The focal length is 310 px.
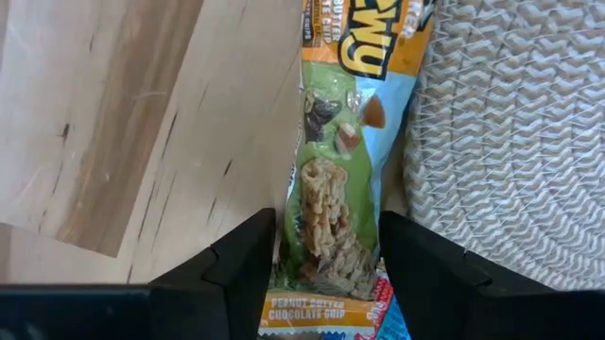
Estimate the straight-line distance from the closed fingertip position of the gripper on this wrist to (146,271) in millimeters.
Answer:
70

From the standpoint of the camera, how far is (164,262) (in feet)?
0.361

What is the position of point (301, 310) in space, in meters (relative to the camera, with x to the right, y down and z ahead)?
(-0.001, 0.041, 0.091)

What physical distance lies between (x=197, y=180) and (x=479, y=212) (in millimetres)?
95

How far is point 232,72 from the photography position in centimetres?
8.8

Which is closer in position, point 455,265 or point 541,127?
point 455,265

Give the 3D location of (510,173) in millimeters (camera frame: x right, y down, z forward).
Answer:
(67, 0, 99)

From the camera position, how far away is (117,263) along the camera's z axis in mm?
108

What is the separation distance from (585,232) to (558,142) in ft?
0.128

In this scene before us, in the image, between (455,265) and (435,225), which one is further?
(435,225)

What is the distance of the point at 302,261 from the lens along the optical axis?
87 millimetres

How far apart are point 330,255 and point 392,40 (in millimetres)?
58

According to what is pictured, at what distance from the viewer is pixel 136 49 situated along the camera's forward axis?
0.084 meters

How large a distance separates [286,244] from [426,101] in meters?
0.057

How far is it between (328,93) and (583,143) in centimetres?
8.6

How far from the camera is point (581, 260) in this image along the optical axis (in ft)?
0.368

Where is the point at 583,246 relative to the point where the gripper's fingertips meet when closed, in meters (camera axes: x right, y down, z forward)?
(0.091, 0.008, 0.001)

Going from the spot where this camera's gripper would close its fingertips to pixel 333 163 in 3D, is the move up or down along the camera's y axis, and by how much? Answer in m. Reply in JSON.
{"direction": "up", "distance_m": 0.021}

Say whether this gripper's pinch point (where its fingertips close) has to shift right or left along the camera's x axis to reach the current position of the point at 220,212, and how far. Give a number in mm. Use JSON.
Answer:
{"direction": "left", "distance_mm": 39}

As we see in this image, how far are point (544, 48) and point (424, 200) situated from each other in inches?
2.16

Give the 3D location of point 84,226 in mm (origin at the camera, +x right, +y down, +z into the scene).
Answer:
(-74, 18, 102)

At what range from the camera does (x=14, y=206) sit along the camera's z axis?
0.097 m

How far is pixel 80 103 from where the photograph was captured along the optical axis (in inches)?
3.45

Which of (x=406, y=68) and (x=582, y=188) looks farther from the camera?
(x=582, y=188)

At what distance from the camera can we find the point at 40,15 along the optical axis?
0.259 feet
